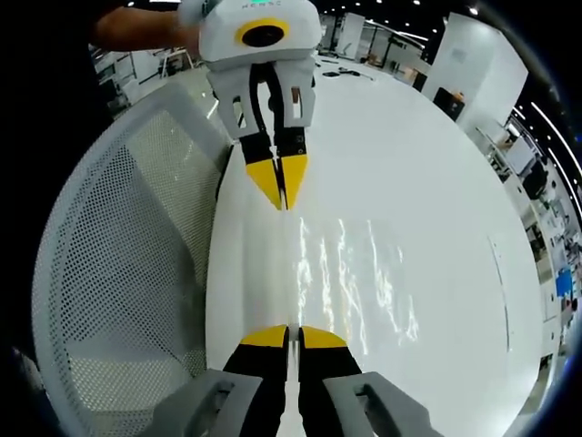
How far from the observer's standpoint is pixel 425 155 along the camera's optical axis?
0.386 m

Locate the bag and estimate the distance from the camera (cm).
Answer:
(356, 278), 21.5 cm

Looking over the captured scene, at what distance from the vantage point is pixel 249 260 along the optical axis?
21.2 centimetres

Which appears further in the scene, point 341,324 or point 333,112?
point 333,112

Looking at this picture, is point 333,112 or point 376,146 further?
point 333,112

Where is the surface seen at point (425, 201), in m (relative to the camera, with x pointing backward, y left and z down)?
(-0.296, -0.252, -0.062)

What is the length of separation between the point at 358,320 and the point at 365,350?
0.122 ft

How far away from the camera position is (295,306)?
19.4 centimetres

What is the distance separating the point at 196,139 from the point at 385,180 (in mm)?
325

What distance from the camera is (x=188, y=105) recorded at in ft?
0.737

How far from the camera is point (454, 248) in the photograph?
0.256m

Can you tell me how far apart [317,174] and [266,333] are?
0.249m

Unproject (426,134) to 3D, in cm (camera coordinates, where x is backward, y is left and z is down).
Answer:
(-47.1, -46.4, -34.5)

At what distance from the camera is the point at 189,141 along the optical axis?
0.237 m

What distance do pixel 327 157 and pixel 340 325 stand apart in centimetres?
26.2

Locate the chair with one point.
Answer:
(109, 273)

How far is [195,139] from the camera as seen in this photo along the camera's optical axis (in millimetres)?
247

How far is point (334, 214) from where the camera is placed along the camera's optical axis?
0.254 metres

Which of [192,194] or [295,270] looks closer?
[295,270]
